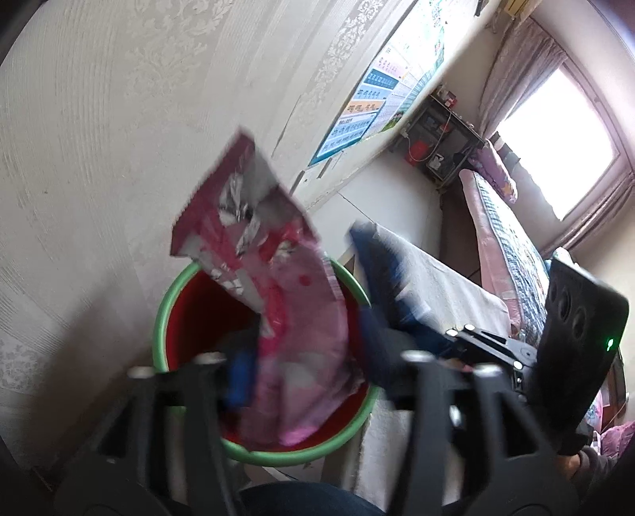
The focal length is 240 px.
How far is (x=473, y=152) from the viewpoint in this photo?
1.873 meters

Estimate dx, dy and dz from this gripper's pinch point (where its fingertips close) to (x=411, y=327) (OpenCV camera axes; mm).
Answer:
(73, 24, 39)

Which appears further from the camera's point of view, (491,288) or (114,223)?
(491,288)

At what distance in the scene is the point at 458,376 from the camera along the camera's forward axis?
68 mm

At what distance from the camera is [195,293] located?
0.253m

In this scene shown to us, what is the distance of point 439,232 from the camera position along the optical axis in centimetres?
167.0

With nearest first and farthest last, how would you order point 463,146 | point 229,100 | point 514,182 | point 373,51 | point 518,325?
point 229,100
point 373,51
point 518,325
point 514,182
point 463,146

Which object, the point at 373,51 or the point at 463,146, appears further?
the point at 463,146

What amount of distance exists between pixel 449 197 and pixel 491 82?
141.9 cm

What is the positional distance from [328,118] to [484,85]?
254.2 cm

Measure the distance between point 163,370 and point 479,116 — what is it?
2880 mm

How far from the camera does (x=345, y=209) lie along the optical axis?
1260mm

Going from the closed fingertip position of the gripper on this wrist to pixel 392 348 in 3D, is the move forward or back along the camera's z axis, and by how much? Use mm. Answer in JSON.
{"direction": "back", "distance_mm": 48}

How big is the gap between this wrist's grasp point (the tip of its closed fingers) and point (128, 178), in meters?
0.185

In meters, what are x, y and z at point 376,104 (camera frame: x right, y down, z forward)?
(0.192, -0.457, 0.655)

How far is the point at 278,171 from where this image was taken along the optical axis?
1.466ft

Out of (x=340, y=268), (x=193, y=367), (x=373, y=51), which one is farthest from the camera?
(x=373, y=51)

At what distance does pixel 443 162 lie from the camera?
2.144 meters

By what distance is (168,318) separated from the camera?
192mm

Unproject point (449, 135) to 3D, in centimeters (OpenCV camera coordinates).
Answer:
(140.9, -120.7, 210.2)

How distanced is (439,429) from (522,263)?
128.9 cm

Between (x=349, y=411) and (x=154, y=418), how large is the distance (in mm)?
221

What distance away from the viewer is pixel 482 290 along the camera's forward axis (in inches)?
21.26

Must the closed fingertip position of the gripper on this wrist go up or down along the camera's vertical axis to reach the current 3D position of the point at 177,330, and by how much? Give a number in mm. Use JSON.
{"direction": "down", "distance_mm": 54}

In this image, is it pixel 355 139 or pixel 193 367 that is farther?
pixel 355 139

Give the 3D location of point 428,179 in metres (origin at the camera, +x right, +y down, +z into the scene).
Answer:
(1.174, -0.732, 2.277)

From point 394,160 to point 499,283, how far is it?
1693 mm
